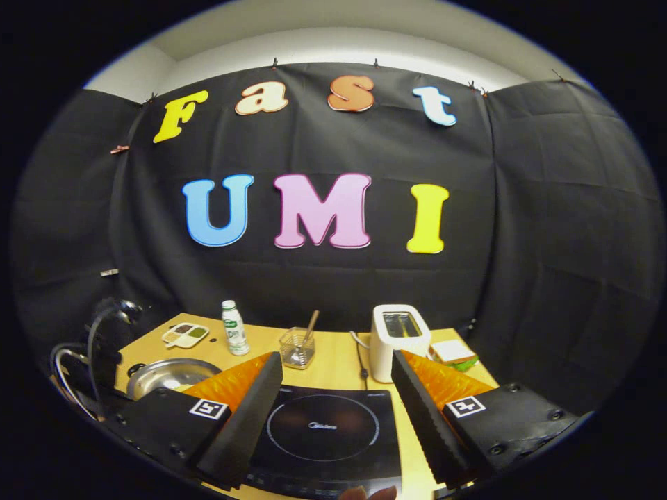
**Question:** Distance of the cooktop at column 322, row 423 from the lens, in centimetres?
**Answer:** Around 29.3 centimetres.

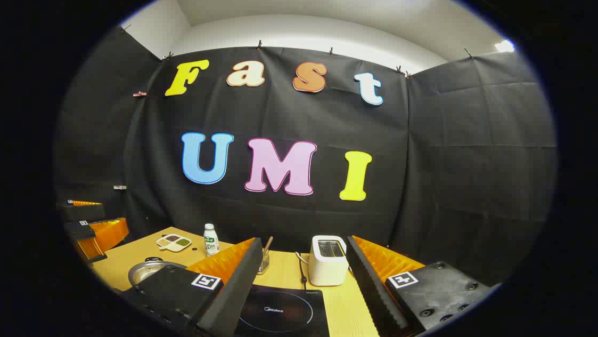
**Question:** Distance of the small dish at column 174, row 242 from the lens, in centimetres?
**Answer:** Around 60.7 centimetres.

